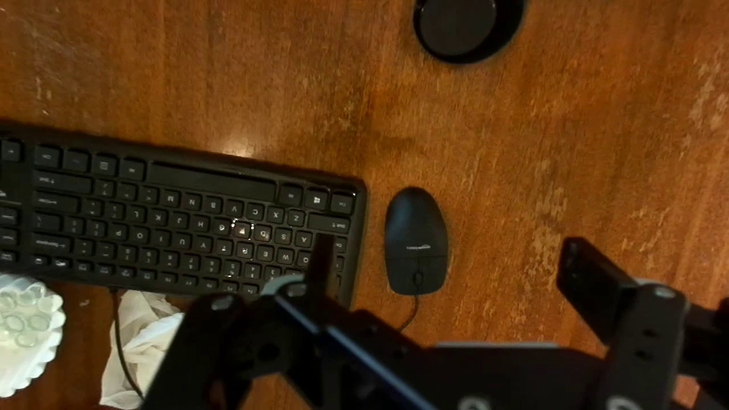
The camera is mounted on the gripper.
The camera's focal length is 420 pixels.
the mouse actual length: 10.9 cm.
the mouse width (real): 6.1 cm.
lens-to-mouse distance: 39.1 cm.
